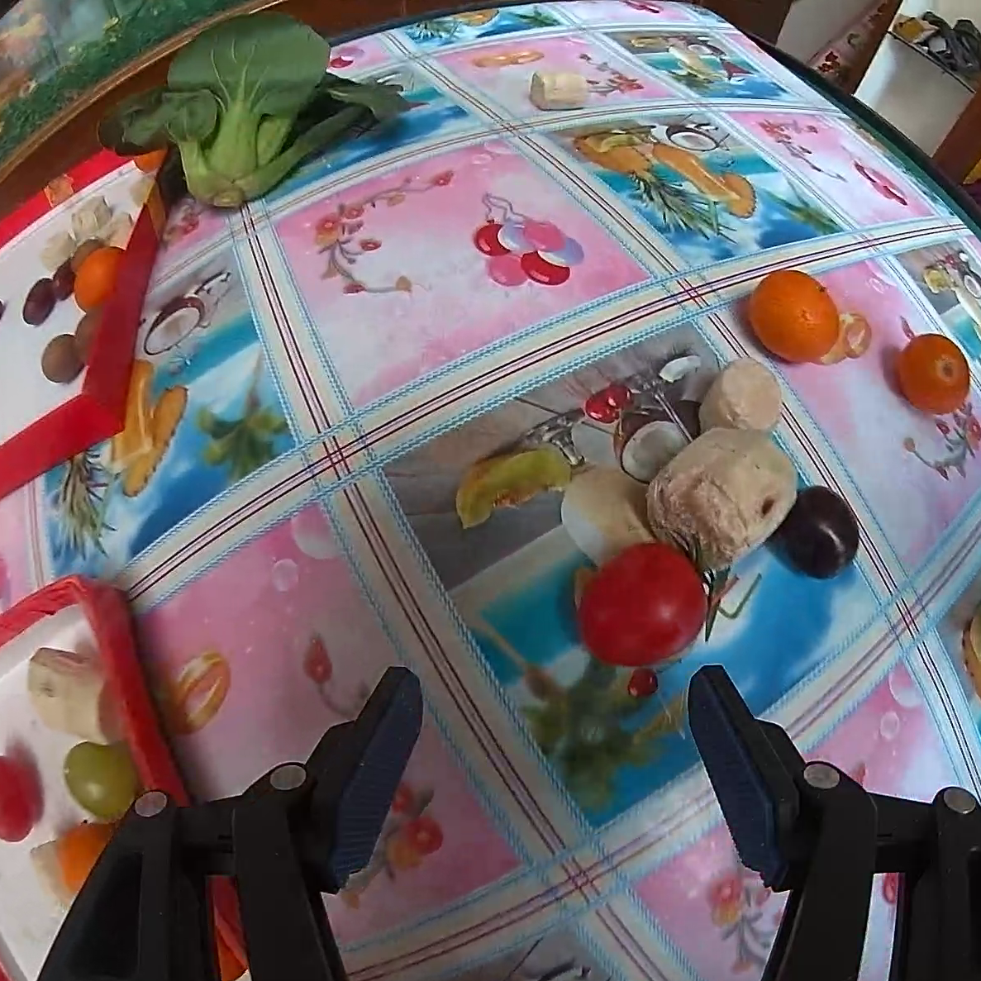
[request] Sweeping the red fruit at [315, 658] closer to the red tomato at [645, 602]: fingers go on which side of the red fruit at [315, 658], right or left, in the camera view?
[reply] left
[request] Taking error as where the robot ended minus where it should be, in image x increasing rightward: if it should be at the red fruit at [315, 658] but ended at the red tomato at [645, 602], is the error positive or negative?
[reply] positive
